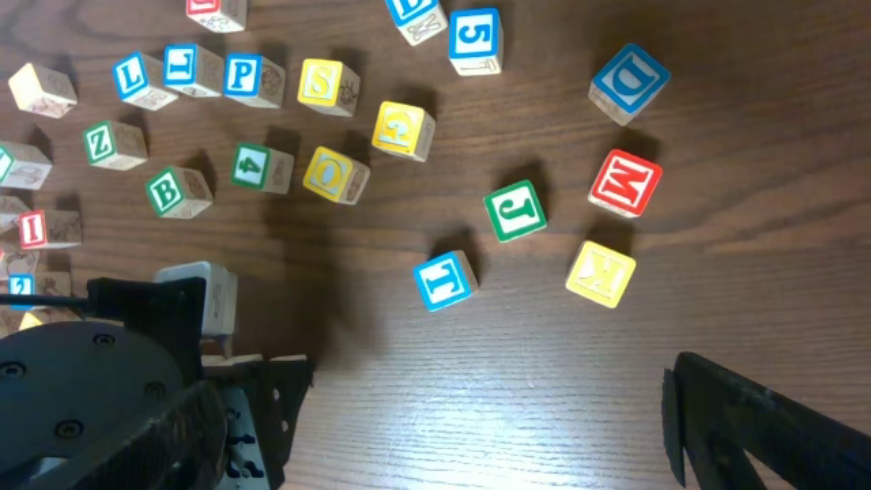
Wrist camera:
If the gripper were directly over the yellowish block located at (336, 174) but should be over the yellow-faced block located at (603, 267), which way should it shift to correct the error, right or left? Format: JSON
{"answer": "right"}
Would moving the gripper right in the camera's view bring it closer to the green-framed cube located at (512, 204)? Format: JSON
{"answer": "yes"}
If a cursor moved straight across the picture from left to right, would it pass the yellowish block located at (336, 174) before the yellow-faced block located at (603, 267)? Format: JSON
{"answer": "yes"}
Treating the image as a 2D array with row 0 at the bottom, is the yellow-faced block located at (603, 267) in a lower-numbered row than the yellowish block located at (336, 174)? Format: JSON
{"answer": "yes"}
